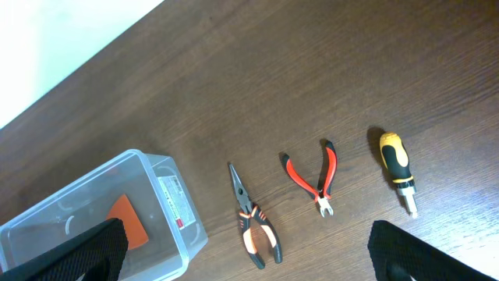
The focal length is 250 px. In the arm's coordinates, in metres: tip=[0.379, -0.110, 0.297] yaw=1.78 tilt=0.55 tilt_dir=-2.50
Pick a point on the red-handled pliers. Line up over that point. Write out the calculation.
Red-handled pliers: pixel (321, 194)
Where the gripper would land: (296, 175)
Gap right in the image ≈ 0.036 m
Gap up in the image ≈ -0.027 m
Image right, in the arm's axes = (cos(yaw), sin(yaw)) = (cos(1.78), sin(1.78)) = (-0.208, 0.978)
Image up, in the arm's axes = (-sin(yaw), cos(yaw)) = (-0.978, -0.208)
Move = gap right × image right + gap up × image up = 0.036 × (-0.208, 0.978) + (-0.027) × (-0.978, -0.208) = (0.019, 0.041) m
Target = tip + move = (0.379, -0.110) + (0.019, 0.041) = (0.398, -0.069) m
Length of the move = √(0.019² + 0.041²) = 0.045 m
Lined up before the move (within 0.02 m)? 0.045 ≥ 0.02, so no
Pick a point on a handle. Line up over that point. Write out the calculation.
Handle: pixel (293, 175)
Where the gripper would land: (296, 175)
Gap right in the image ≈ -0.005 m
Gap up in the image ≈ 0.001 m
Image right, in the arm's axes = (cos(yaw), sin(yaw)) = (cos(1.78), sin(1.78)) = (-0.208, 0.978)
Image up, in the arm's axes = (-sin(yaw), cos(yaw)) = (-0.978, -0.208)
Move = gap right × image right + gap up × image up = -0.005 × (-0.208, 0.978) + 0.001 × (-0.978, -0.208) = (0.000, -0.005) m
Target = tip + move = (0.379, -0.110) + (0.000, -0.005) = (0.379, -0.115) m
Length of the move = √(0.000² + (-0.005)²) = 0.005 m
Lined up before the move (within 0.02 m)? 0.005 < 0.02, so yes
